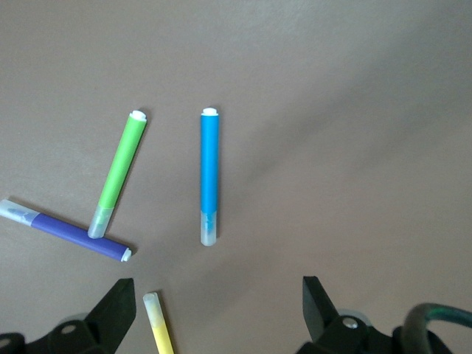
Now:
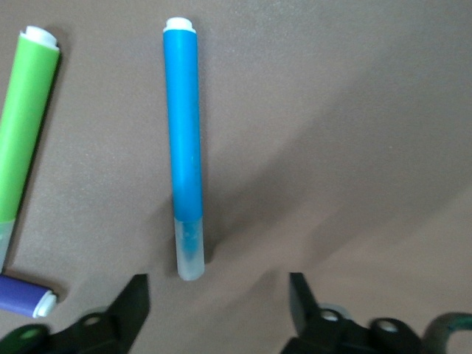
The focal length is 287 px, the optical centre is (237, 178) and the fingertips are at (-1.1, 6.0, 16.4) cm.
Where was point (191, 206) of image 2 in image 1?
[210, 205]
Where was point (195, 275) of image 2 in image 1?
[210, 243]
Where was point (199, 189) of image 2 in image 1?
[215, 196]
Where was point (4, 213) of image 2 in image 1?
[109, 204]
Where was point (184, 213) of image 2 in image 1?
[206, 209]
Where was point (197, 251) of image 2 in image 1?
[212, 230]
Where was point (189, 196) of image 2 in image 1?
[209, 200]
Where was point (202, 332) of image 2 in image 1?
[212, 278]
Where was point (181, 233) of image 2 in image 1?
[204, 219]
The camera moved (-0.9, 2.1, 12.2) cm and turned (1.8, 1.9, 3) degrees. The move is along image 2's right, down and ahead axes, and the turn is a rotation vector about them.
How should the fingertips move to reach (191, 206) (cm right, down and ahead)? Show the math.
In image 1: (210, 205)
Lens distortion: small, but the parallax is too slight for a reliable depth
Estimated depth ≈ 14.6 cm
Right of the camera = (x - centre x) × depth / focal length = (191 - 237) × 14.6 / 287 = -2.3 cm
Down from the camera = (y - centre y) × depth / focal length = (206 - 178) × 14.6 / 287 = 1.4 cm
Offset = (right, down, depth) - fingertips = (-2.3, 1.4, 14.6) - (-1.1, 6.0, 16.4) = (-1.2, -4.6, -1.8) cm
Between the fingers? no
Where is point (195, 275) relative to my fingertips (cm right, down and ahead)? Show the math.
In image 1: (210, 243)
Lens distortion: small
With the camera's turn undone = (210, 243) rotated by (-1.8, -1.9, -3) degrees = (204, 254)
Parallax in y = 254 - 275 = -21 px
Pixels from centre = 254 - 178 = 76 px
Depth = (focal length × move down - pixels from centre × move ahead) / parallax = (287 × 2.1 - 76 × 12.2) / (-21) = (602.7 - 927.2) / (-21) = -324.5 / (-21) = 15.5 cm
Right of the camera = (x - centre x) × depth / focal length = (195 - 237) × 15.5 / 287 = -2.3 cm
Down from the camera = (y - centre y) × depth / focal length = (275 - 178) × 15.5 / 287 = 5.2 cm
Offset = (right, down, depth) - fingertips = (-2.3, 5.2, 15.5) - (-1.1, 6.0, 16.4) = (-1.2, -0.8, -0.9) cm
Between the fingers? yes
